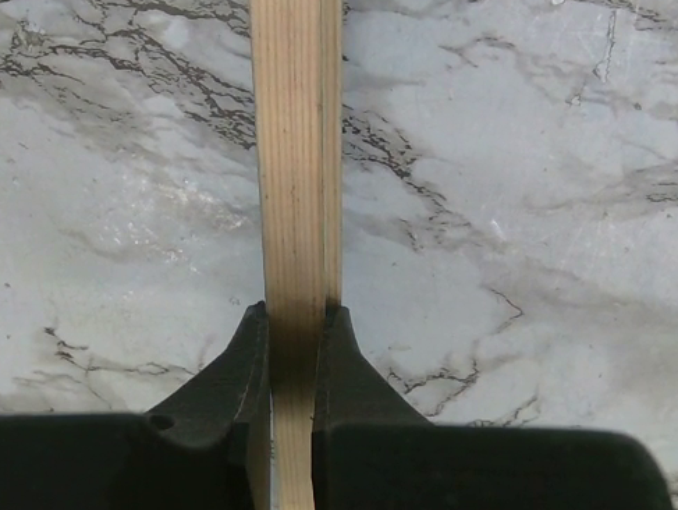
> Is point (531, 75) at a shallower depth than point (489, 291)? Return JSON.
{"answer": true}
> Please report the distance between the lens and point (411, 218). I need it in meters. Return JSON.
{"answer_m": 0.166}
> 0.3 metres: is point (74, 140) farther than that from the camera? Return JSON.
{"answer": false}
> Given point (284, 192) and point (369, 314), return the one farther from the camera. Return JSON.
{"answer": "point (369, 314)"}
> What depth does the camera see point (489, 45) at in meters? Return JSON.
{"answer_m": 0.146}
